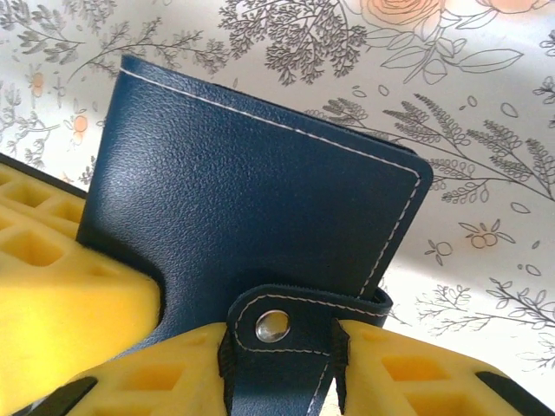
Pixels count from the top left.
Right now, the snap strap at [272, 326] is 1.0 cm from the gripper tips.
